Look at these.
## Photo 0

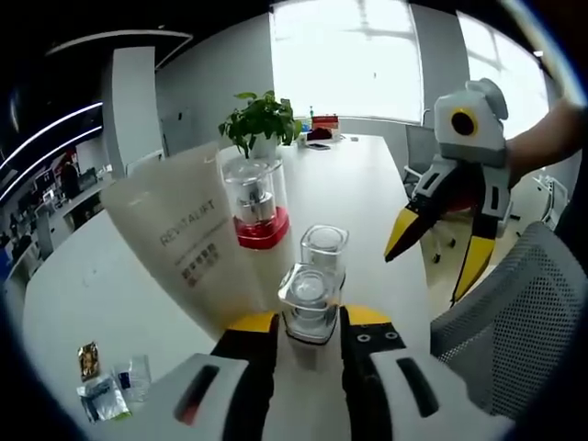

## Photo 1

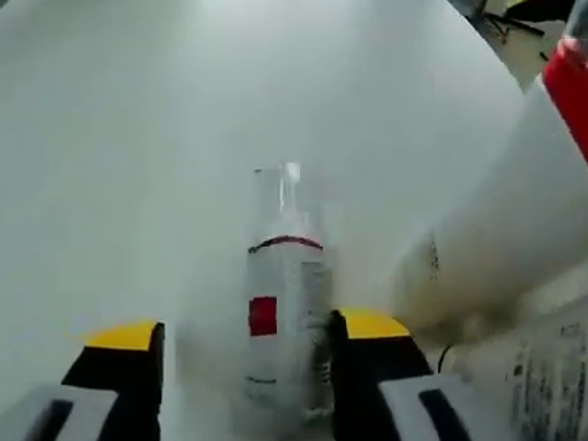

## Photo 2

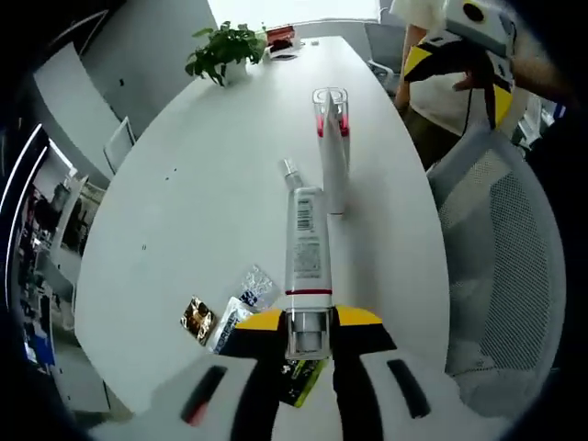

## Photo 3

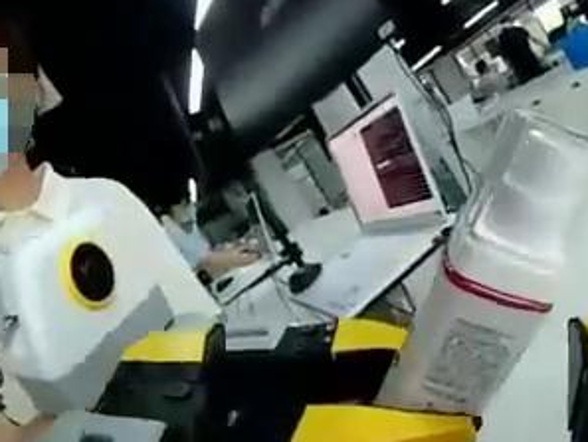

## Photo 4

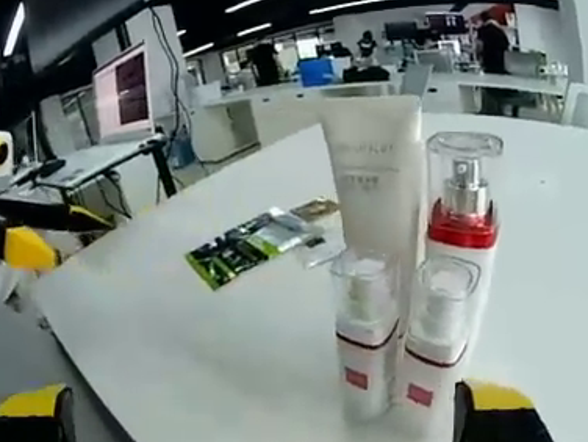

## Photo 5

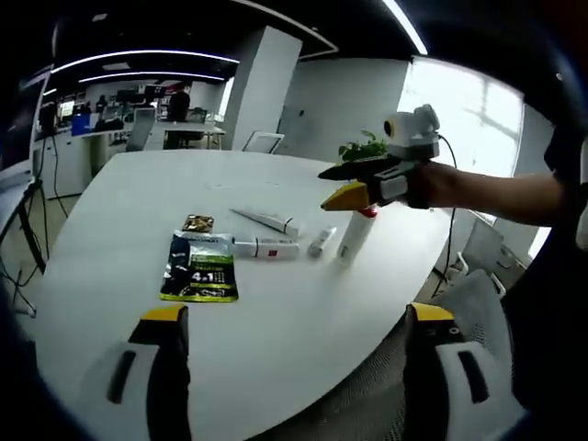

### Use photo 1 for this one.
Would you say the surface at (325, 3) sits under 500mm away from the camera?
yes

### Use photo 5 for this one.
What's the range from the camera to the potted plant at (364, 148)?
That's 1010mm.

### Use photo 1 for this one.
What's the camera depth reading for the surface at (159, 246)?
Approximately 153mm.

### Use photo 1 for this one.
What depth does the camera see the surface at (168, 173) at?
The depth is 174mm.

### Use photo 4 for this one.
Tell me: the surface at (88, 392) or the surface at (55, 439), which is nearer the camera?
Going with the surface at (55, 439).

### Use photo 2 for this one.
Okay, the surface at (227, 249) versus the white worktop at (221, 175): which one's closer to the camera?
The surface at (227, 249) is the nearer one.

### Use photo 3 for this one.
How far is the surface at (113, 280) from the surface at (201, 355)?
I get 78mm.

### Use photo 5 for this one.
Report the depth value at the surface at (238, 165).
Close to 838mm.

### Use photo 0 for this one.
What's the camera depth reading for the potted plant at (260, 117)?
The camera is 742mm from the potted plant at (260, 117).

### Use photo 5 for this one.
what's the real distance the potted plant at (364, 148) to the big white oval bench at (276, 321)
About 1028mm, straight-line.

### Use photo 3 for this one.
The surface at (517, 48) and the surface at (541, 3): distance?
Just about 1224mm.

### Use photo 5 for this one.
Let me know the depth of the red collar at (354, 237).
The camera is 361mm from the red collar at (354, 237).

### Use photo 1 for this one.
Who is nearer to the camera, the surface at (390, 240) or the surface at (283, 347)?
The surface at (283, 347) is in front.

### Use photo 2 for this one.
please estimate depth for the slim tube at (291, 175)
Roughly 347mm from the viewpoint.

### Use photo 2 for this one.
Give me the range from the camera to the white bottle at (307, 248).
Looks like 122mm.

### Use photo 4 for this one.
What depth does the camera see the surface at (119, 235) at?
Approximately 568mm.

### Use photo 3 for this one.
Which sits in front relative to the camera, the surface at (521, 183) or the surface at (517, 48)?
Going with the surface at (521, 183).

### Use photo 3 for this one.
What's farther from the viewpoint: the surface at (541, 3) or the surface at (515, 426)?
I think the surface at (541, 3).

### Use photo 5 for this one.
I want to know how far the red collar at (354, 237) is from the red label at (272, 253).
approx 157mm

